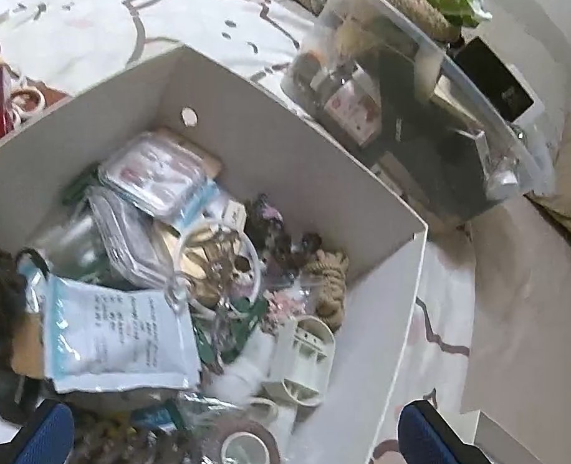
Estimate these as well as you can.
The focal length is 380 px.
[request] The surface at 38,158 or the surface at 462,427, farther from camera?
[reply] surface at 462,427
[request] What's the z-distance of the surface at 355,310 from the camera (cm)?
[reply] 32.9
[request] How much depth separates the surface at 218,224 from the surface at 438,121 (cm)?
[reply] 12.4
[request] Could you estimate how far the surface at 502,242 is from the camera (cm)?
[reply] 63.6
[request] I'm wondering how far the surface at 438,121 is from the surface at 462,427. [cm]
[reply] 34.8
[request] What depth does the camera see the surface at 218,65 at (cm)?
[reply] 29.8
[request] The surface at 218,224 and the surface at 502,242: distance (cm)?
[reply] 56.1
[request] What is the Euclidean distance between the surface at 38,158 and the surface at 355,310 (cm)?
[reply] 27.5
